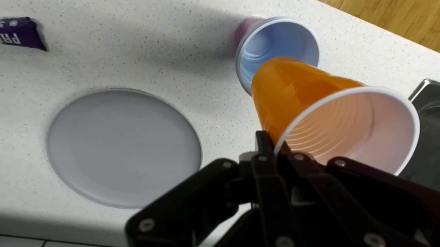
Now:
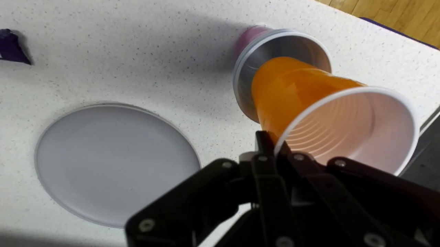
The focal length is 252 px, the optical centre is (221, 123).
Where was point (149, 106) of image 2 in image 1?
[154, 90]
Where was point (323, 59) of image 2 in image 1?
[312, 46]
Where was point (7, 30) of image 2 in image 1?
[27, 18]
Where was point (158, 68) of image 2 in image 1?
[164, 55]
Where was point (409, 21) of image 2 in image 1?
[392, 19]
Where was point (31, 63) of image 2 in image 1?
[47, 49]
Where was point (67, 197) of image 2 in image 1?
[75, 179]
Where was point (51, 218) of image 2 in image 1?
[58, 200]
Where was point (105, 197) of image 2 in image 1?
[111, 178]
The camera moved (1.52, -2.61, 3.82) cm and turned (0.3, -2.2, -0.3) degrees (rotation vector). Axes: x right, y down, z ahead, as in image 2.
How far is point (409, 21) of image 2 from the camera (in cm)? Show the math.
Same point in image 1: (392, 19)
Lens distortion: small
Corrected for the turn = (392, 19) rotated by (-0.3, 2.2, 0.3) degrees = (407, 19)
Shift in x = 407 - 409 = -2 px, too small to triangulate
Depth by eye ≈ 111.1 cm
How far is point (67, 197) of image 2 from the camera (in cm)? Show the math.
Same point in image 1: (75, 179)
Lens distortion: small
Corrected for the turn = (75, 179) rotated by (-0.3, 2.2, 0.3) degrees = (87, 178)
Shift in x = 87 - 67 = 20 px
Pixels from centre = 87 - 221 = -134 px
Depth = (focal length * move right - pixels from centre * move ahead) / shift = (252 * 1.52 - (-134) * 3.82) / 20 = (383.04 - (-511.88)) / 20 = 894.92 / 20 = 44.7 cm
